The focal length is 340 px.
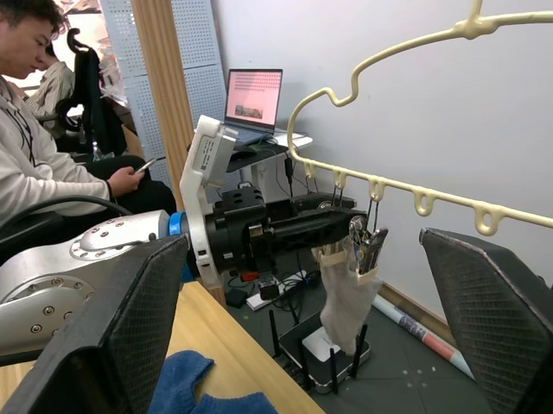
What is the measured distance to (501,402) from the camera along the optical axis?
7.0cm

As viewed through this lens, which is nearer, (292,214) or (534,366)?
(534,366)

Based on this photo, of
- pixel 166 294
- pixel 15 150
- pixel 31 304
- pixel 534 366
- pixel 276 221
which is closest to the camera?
pixel 534 366

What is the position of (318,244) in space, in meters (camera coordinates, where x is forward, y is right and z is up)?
(0.239, 0.029, -0.029)

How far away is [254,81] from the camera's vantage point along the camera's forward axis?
1.374 m

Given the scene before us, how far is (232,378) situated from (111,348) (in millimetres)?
350

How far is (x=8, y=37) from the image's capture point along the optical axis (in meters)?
0.821

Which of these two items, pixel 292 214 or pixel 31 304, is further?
pixel 292 214

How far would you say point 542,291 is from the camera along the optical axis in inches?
2.60

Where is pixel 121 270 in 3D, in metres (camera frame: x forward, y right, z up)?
(0.076, -0.035, -0.015)

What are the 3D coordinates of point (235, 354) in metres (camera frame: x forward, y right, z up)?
(0.394, -0.049, -0.178)

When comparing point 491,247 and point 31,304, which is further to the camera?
point 31,304

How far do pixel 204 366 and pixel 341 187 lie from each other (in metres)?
0.262

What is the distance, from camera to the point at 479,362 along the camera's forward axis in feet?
0.255

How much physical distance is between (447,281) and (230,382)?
0.335 meters

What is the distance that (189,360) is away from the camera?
380 millimetres

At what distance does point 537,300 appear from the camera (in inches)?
2.51

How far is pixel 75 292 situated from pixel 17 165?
0.887 meters

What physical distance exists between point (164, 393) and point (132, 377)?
1.102ft

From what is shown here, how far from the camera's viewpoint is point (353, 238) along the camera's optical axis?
0.779 ft

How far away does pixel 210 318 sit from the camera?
0.449 m

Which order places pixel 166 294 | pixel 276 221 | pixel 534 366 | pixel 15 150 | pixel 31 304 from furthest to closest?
pixel 15 150 > pixel 276 221 > pixel 31 304 > pixel 166 294 > pixel 534 366

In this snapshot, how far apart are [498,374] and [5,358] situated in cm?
24.0
